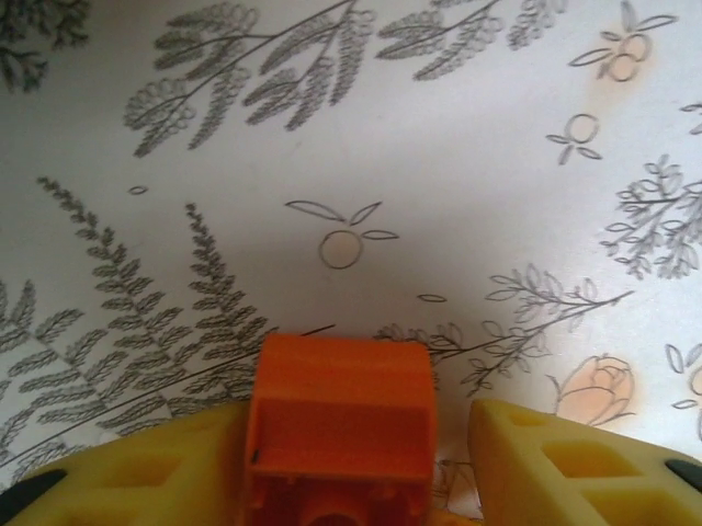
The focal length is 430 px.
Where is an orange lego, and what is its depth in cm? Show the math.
Position in the image: (342, 433)
Endpoints: (248, 430), (434, 430)
Size in the image = 434 - 248 = 186 px
Actual size: about 3.3 cm
Depth = focal length * actual size / size in the image = 430 * 3.3 / 186 = 7.6 cm
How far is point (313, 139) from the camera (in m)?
0.081
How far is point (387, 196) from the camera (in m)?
0.084
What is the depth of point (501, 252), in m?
0.087
